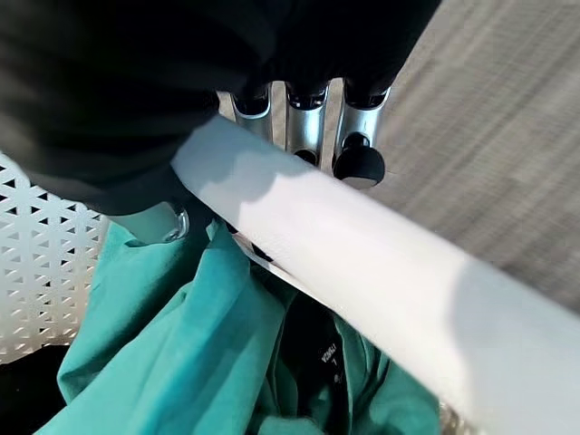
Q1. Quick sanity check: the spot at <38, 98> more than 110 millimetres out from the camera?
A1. no

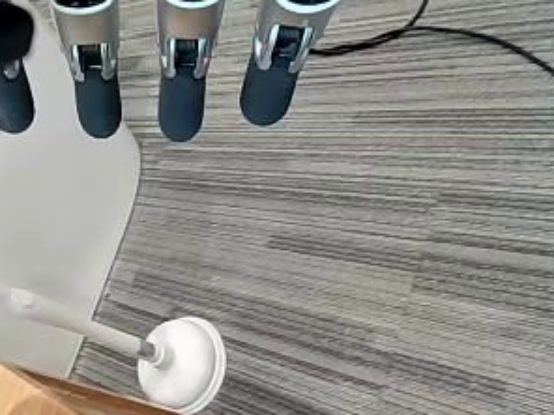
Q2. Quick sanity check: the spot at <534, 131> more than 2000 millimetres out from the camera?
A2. no

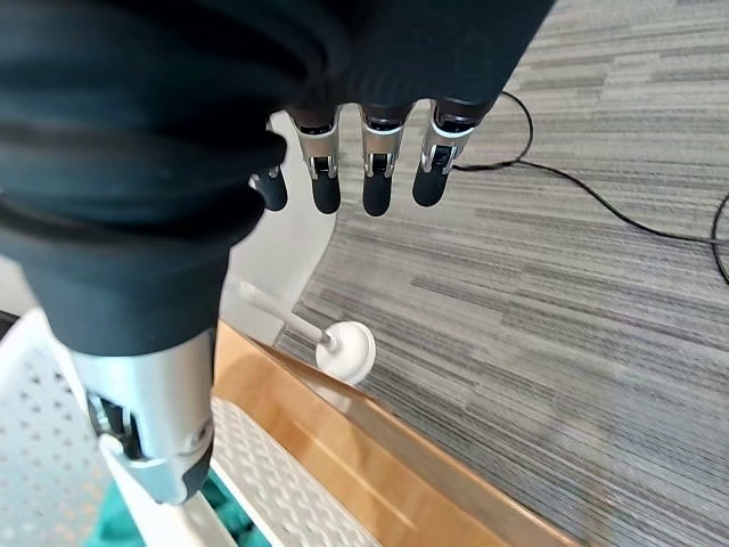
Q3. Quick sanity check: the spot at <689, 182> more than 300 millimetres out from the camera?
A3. yes

